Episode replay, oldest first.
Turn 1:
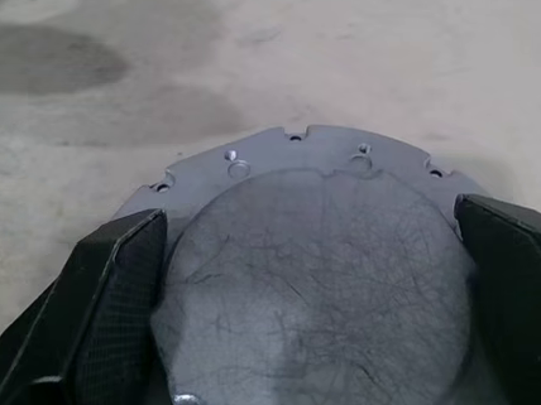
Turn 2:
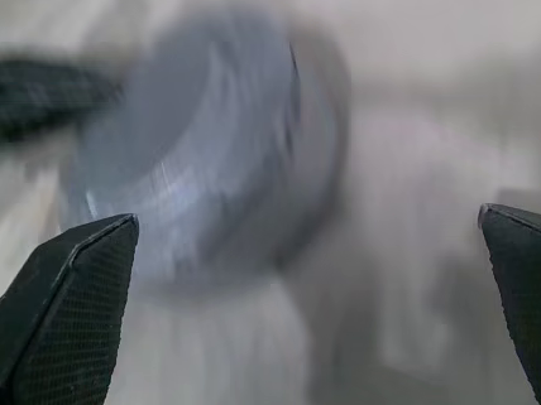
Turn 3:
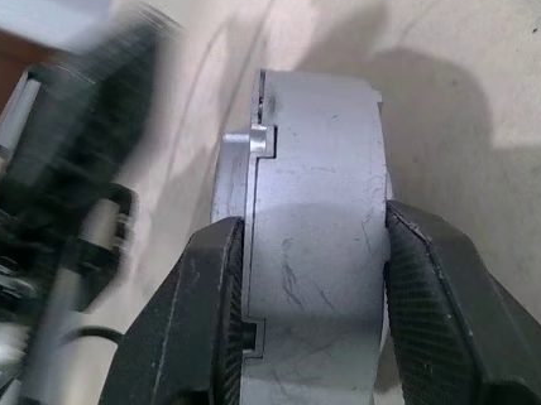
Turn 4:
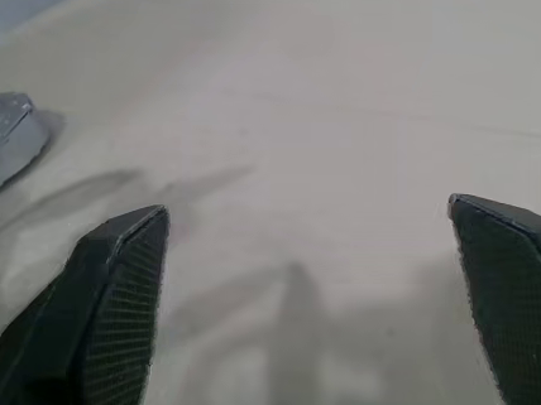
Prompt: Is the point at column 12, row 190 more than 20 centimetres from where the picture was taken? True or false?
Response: true

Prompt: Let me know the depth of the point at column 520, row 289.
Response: around 7.7 centimetres

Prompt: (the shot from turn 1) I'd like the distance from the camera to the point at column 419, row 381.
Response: around 8.0 centimetres

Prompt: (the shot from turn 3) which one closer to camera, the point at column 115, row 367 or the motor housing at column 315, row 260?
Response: the point at column 115, row 367

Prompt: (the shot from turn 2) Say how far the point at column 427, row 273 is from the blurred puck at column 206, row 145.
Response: around 7.0 centimetres

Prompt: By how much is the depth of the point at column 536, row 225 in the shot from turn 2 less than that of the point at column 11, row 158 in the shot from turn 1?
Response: 7.4 centimetres

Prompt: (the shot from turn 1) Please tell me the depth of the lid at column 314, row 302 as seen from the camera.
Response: around 8.8 centimetres

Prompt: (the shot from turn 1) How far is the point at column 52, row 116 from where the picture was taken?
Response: around 16.9 centimetres

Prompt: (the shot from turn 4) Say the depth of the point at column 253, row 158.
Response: around 26.3 centimetres

